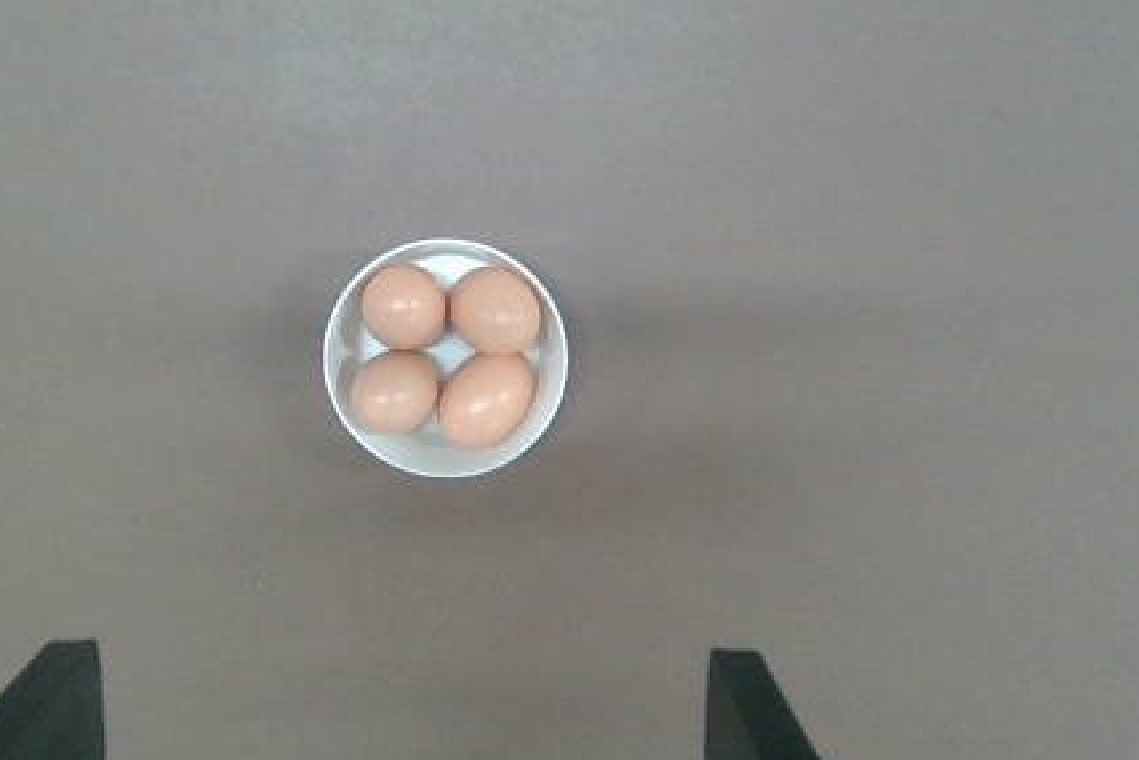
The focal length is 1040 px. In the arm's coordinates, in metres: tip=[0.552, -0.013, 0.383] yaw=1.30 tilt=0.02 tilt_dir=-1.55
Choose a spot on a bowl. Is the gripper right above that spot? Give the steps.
Bowl: pixel (425, 454)
Going straight down, the gripper lands at: (466, 336)
Gap right in the picture ≈ -0.022 m
Gap up in the picture ≈ -0.060 m
Picture right, in the arm's axes = (cos(yaw), sin(yaw)) = (cos(1.30), sin(1.30)) = (0.267, 0.964)
Picture up, in the arm's axes = (-sin(yaw), cos(yaw)) = (-0.964, 0.267)
Move = gap right · picture right + gap up · picture up = -0.022 · (0.267, 0.964) + (-0.060) · (-0.964, 0.267) = (0.052, -0.037) m
New position = tip + move = (0.552, -0.013) + (0.052, -0.037) = (0.604, -0.050) m
Length of the move = √(0.052² + (-0.037)²) = 0.064 m
Lined up (within 0.02 m)? 0.064 ≥ 0.02, so no
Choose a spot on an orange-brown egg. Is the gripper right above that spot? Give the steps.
Orange-brown egg: pixel (401, 297)
Going straight down, the gripper lands at: (466, 336)
Gap right in the picture ≈ -0.031 m
Gap up in the picture ≈ 0.021 m
Picture right, in the arm's axes = (cos(yaw), sin(yaw)) = (cos(1.30), sin(1.30)) = (0.267, 0.964)
Picture up, in the arm's axes = (-sin(yaw), cos(yaw)) = (-0.964, 0.267)
Move = gap right · picture right + gap up · picture up = -0.031 · (0.267, 0.964) + 0.021 · (-0.964, 0.267) = (-0.029, -0.024) m
New position = tip + move = (0.552, -0.013) + (-0.029, -0.024) = (0.523, -0.037) m
Length of the move = √((-0.029)² + (-0.024)²) = 0.038 m
Lined up (within 0.02 m)? 0.038 ≥ 0.02, so no
